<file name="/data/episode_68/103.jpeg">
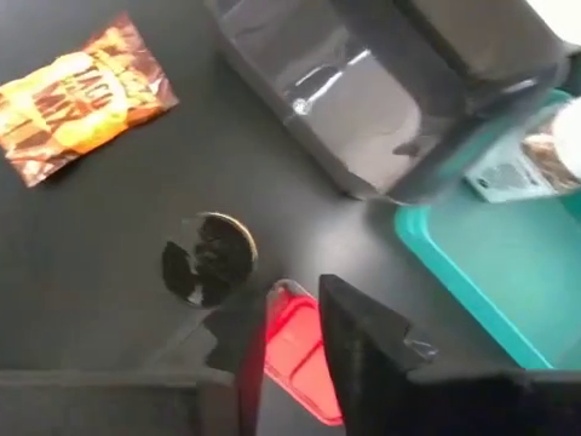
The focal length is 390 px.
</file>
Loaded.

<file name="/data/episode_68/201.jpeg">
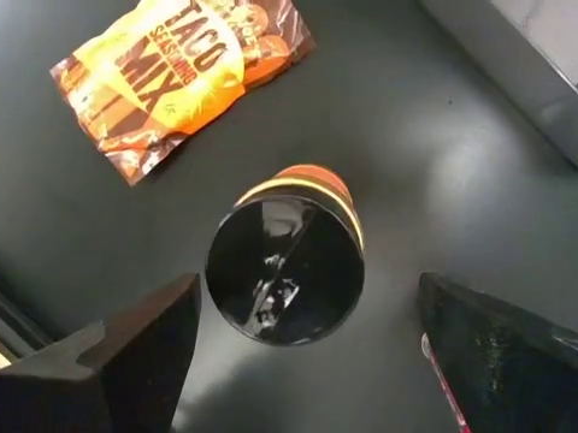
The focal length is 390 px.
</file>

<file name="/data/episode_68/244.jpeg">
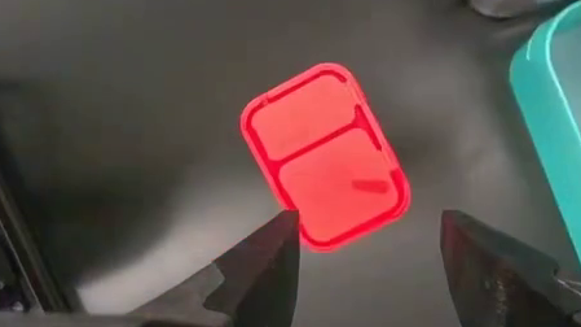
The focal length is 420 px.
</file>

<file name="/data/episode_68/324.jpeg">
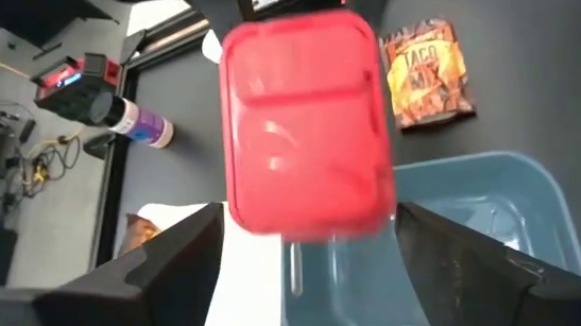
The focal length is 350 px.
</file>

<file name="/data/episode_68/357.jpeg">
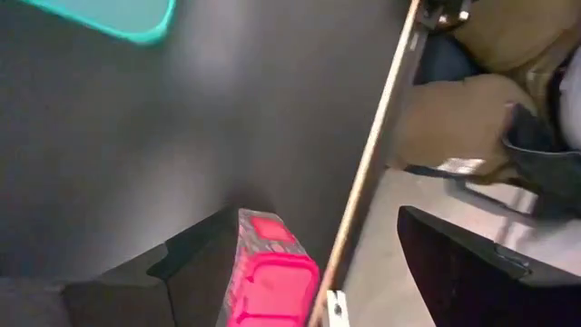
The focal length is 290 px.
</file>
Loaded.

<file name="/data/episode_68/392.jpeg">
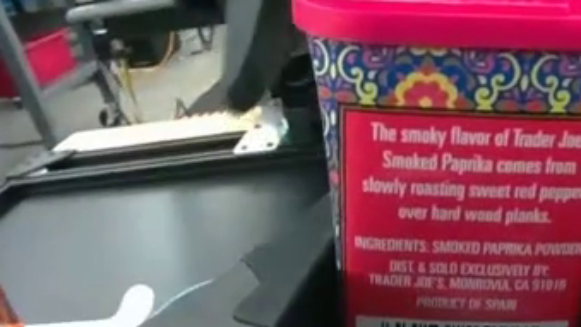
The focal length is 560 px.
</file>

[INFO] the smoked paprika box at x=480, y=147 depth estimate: 2.6 inches
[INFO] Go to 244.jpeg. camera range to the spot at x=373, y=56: 9.0 inches
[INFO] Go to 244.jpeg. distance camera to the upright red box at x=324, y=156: 6.2 inches
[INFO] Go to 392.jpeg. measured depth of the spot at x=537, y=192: 2.6 inches
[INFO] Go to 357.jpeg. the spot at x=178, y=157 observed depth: 8.7 inches
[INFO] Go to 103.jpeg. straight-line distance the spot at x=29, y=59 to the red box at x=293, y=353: 11.0 inches
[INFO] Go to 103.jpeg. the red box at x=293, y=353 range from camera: 8.5 inches
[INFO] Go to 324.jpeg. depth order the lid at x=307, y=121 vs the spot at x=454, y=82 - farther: The spot at x=454, y=82
